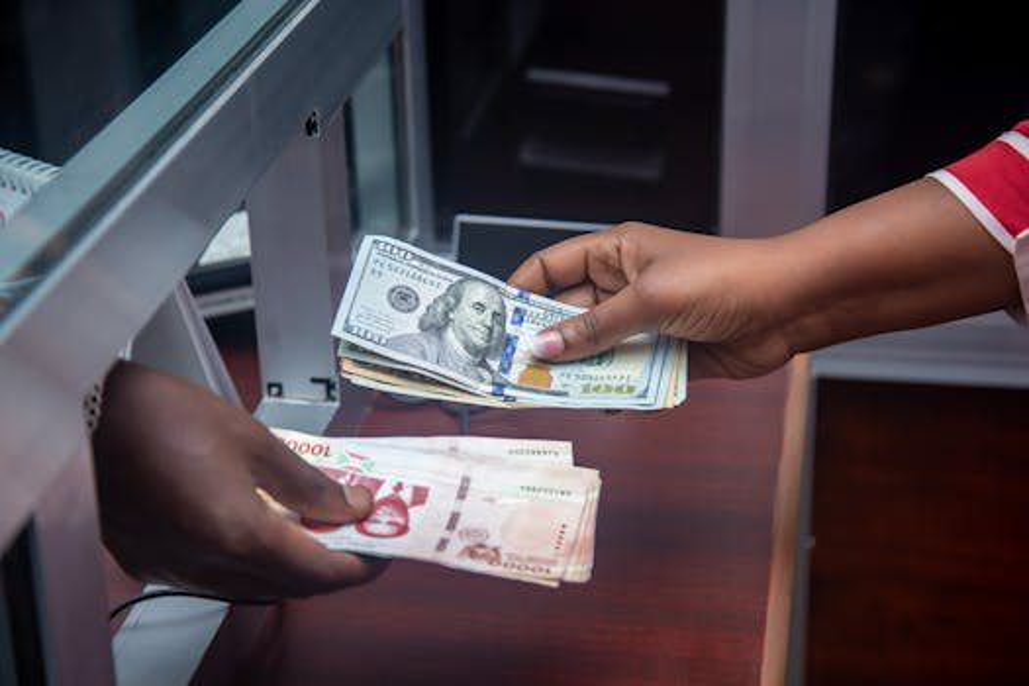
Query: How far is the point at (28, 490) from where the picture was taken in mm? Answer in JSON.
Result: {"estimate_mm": 666}
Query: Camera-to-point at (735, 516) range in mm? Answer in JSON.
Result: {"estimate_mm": 974}
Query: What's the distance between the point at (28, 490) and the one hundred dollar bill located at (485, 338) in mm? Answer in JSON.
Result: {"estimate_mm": 331}
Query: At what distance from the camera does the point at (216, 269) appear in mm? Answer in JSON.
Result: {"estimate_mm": 1123}
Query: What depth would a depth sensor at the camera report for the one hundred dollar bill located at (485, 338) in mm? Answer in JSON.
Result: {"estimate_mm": 967}
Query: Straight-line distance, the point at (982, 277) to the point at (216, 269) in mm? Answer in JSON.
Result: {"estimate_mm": 383}
